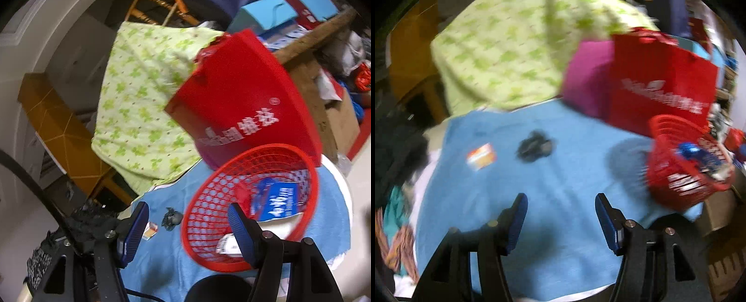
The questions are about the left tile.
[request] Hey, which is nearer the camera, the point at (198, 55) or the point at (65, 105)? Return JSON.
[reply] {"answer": "point at (198, 55)"}
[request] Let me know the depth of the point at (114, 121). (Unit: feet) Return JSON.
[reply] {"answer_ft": 4.1}
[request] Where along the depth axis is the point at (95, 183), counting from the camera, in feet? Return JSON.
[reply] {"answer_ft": 4.1}
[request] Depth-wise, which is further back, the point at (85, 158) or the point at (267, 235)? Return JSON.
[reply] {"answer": "point at (85, 158)"}
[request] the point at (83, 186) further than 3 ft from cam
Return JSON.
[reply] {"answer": true}
